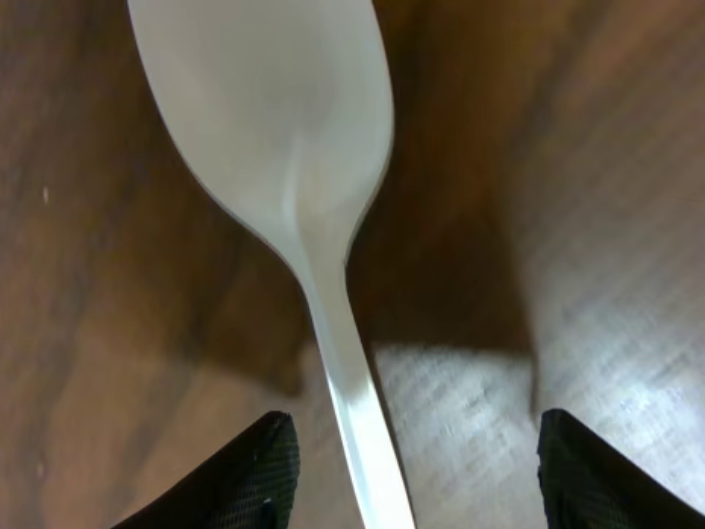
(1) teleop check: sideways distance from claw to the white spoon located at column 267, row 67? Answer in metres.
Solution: Left by 0.023 m.
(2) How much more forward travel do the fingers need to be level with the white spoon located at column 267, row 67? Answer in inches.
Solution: 0.6 in.
